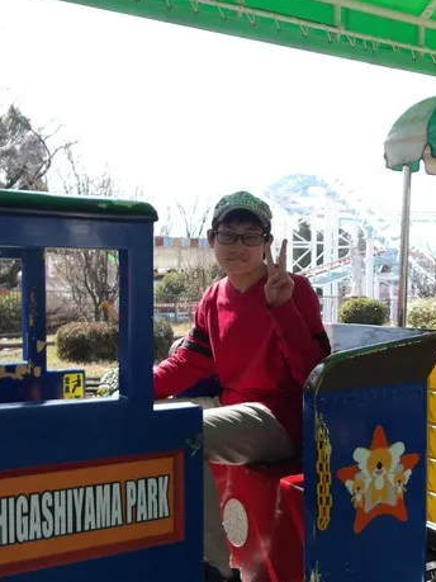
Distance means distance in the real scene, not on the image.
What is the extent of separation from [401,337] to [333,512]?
629 mm

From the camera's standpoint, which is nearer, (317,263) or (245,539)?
(245,539)

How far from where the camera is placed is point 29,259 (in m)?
2.60

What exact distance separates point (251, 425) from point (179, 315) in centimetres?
1504

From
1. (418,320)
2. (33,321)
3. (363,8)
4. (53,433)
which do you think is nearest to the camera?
(53,433)

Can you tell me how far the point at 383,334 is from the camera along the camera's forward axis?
280 centimetres

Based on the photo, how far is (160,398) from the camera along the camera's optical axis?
2839 mm

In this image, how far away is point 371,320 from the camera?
13229 millimetres

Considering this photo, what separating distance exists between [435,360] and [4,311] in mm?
12967

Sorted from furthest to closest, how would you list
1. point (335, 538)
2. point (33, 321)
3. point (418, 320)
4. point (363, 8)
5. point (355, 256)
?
1. point (355, 256)
2. point (418, 320)
3. point (363, 8)
4. point (33, 321)
5. point (335, 538)

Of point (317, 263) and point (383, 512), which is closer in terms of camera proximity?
point (383, 512)

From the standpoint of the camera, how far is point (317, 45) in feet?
12.5

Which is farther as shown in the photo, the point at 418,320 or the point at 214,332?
the point at 418,320

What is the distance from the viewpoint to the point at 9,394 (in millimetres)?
2599

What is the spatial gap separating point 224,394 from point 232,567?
2.01 ft

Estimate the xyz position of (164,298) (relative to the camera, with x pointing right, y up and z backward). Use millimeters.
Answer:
(-1268, -187, -17441)

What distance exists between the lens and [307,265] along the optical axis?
85.4 ft

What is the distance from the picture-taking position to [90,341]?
13007 mm

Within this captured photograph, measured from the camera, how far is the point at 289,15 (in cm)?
360

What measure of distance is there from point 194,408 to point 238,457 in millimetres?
528

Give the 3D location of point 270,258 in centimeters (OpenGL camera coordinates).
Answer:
(19, 11, -262)

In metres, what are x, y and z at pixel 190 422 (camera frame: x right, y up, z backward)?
(-0.07, -0.34, -1.88)

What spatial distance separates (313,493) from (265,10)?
2352 mm
